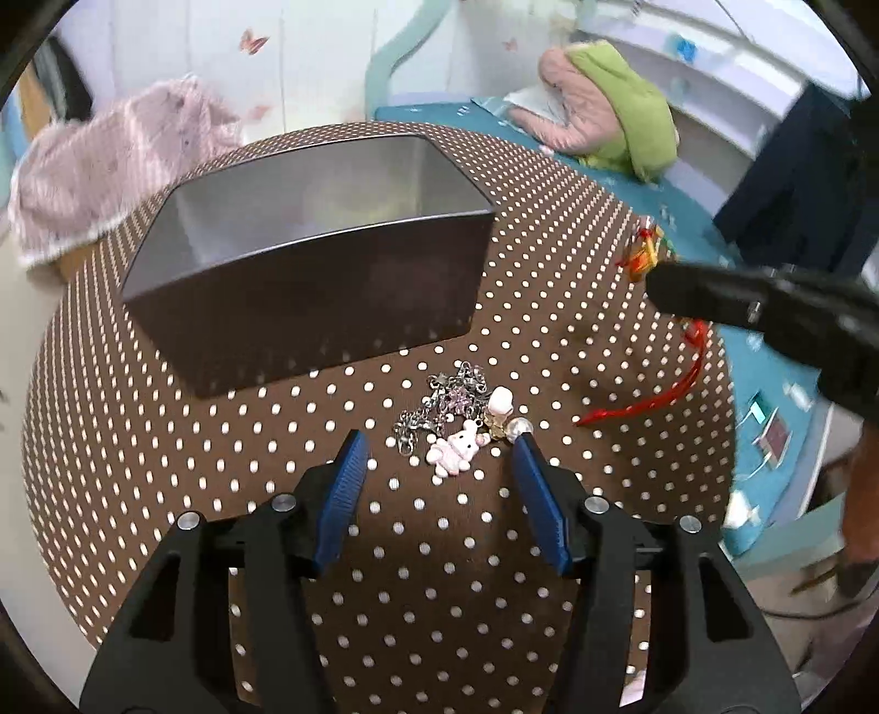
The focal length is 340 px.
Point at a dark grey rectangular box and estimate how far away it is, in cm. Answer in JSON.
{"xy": [288, 263], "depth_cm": 9.4}
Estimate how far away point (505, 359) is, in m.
0.16
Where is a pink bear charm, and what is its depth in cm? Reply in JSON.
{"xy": [453, 455], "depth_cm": 12.5}
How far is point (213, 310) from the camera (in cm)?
9.4
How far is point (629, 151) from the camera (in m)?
0.95
